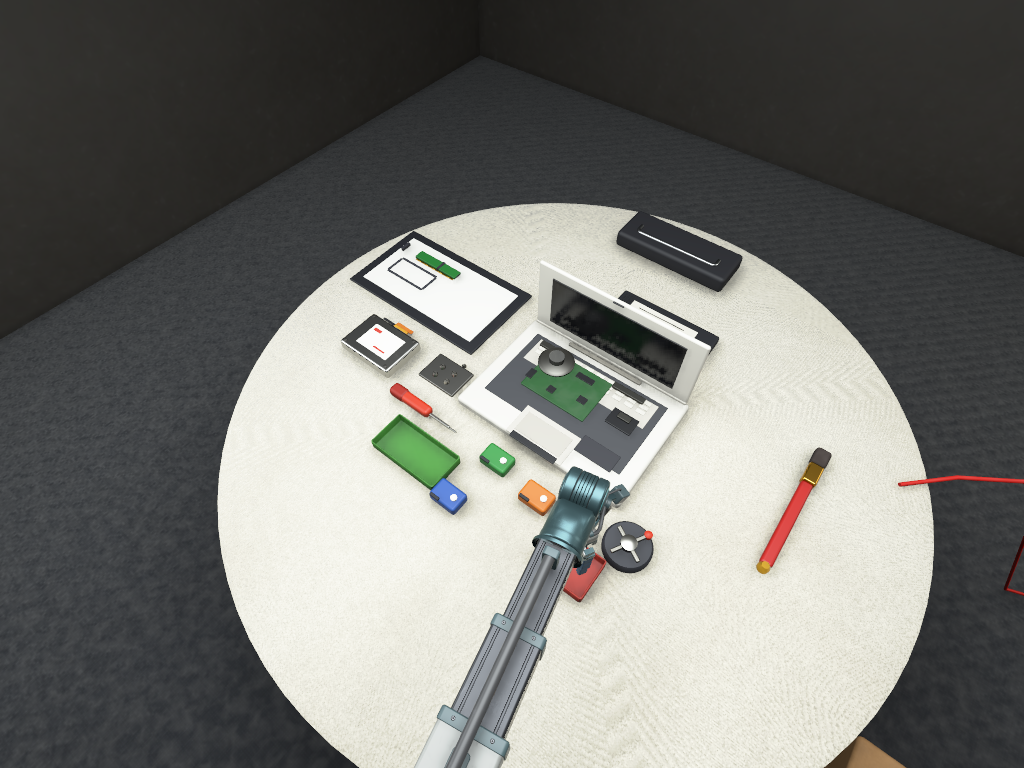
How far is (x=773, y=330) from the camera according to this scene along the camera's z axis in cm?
159.0

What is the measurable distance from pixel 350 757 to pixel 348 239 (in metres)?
2.434

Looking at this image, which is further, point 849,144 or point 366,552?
point 849,144

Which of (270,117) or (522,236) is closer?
(522,236)

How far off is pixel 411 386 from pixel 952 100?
9.311 feet

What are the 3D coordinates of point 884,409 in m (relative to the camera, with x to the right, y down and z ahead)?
(0.941, 0.064, 1.435)

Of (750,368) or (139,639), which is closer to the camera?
(750,368)

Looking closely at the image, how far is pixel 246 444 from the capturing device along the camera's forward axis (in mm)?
1386

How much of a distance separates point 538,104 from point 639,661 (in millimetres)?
3491

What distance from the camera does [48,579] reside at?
1917 millimetres

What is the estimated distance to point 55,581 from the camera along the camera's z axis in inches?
75.30

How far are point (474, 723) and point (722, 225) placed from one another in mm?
2869

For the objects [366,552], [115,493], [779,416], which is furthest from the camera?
[115,493]

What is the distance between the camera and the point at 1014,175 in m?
2.626

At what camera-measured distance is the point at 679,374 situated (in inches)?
53.11

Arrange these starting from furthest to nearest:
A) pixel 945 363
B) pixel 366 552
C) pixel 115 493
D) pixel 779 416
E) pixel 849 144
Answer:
pixel 849 144 > pixel 945 363 > pixel 115 493 > pixel 779 416 > pixel 366 552

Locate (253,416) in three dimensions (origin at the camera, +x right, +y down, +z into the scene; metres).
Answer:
(-0.652, 0.082, 1.433)

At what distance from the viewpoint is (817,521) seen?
1263 mm

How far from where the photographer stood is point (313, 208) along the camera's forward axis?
3.069 meters

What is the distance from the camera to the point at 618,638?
1124 mm

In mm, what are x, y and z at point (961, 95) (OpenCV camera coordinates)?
(2023, -1298, 2557)

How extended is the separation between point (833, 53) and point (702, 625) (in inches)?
113.72

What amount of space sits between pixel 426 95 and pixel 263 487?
324.8 centimetres
